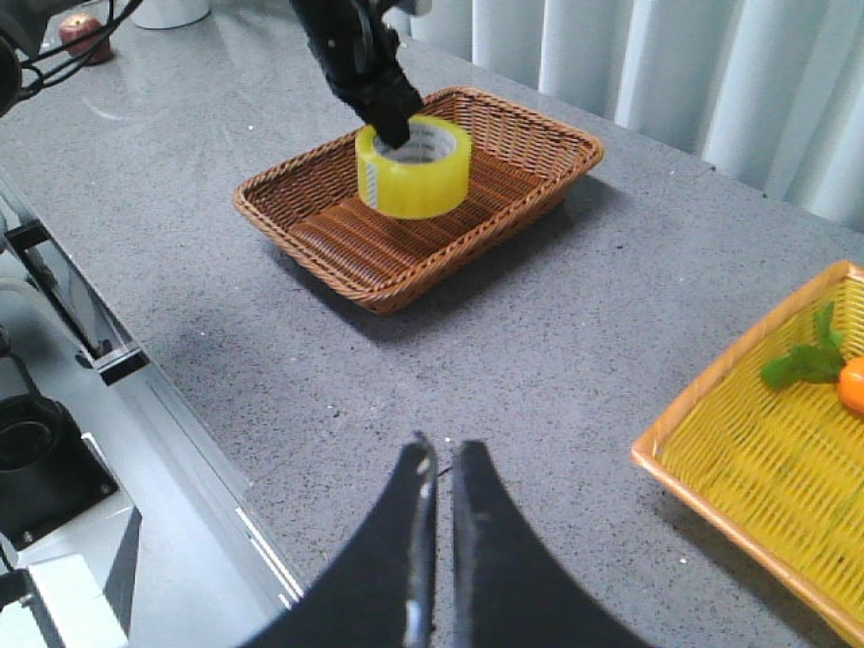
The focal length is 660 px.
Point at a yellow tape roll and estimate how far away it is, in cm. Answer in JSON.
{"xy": [419, 178], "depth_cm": 61.2}
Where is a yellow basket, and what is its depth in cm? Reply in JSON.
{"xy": [766, 462], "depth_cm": 48.6}
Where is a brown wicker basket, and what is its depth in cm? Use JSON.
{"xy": [380, 259], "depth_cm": 67.2}
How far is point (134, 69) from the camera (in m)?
1.07
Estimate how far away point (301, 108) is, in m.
0.94
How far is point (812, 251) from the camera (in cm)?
66.8
